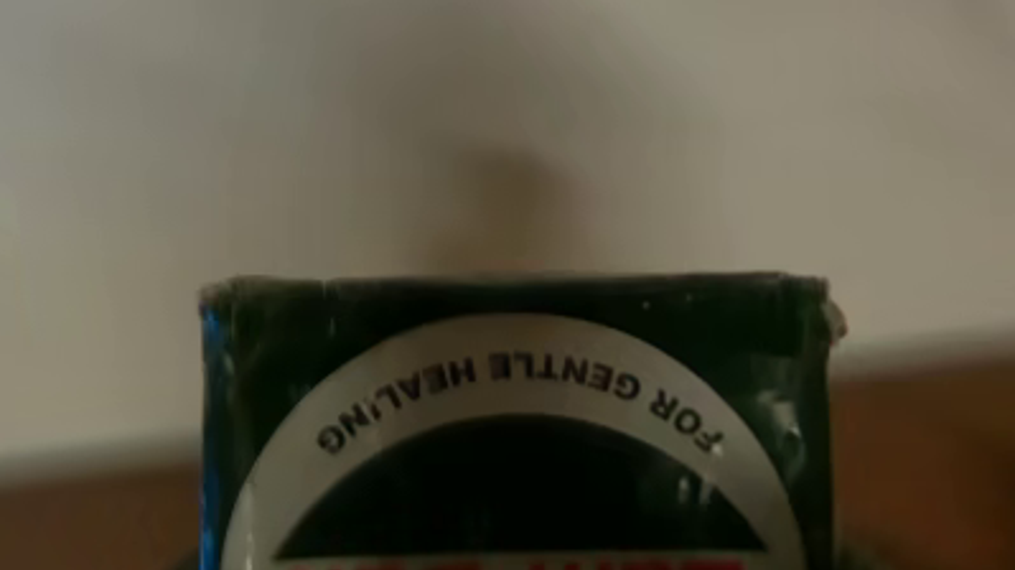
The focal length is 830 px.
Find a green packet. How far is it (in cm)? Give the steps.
Location: (517, 550)
Edges: (204, 521), (830, 521)
Span in the image = 830 − 204 = 626 px
Real span ≈ 5.9 cm
Depth = focal length × real span / span in the image = 830 × 5.9 / 626 = 7.8 cm
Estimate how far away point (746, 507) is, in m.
0.08
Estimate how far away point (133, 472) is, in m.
0.28
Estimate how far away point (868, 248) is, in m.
0.26
